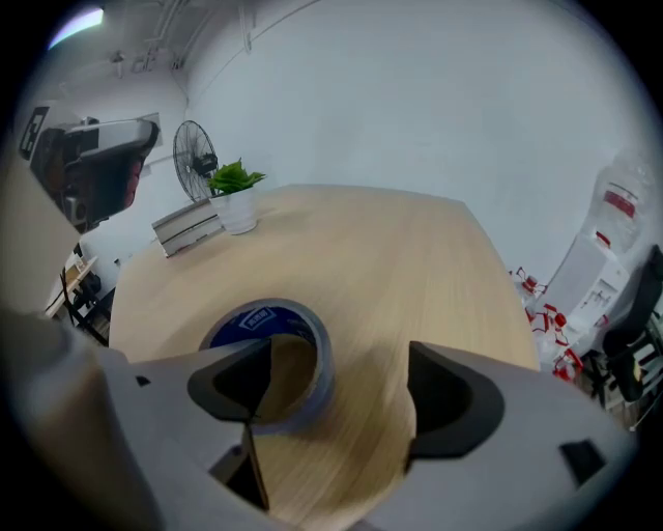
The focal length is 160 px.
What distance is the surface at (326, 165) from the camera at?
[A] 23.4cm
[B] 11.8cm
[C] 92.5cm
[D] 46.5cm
[C]
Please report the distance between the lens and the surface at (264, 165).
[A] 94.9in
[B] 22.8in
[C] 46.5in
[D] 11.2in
[C]
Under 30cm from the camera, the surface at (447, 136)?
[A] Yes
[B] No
[B]
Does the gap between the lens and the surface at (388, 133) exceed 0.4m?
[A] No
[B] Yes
[B]
